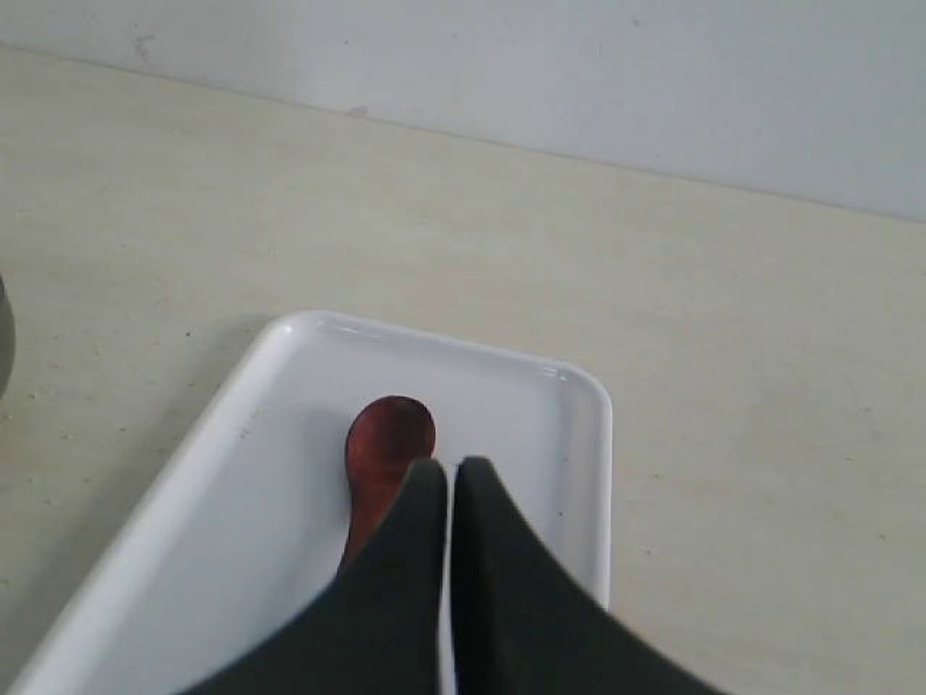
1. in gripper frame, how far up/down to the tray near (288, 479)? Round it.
Down by 12 centimeters.
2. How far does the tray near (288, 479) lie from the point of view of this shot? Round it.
34 centimeters.
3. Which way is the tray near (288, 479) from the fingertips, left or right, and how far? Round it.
Left by 8 centimeters.
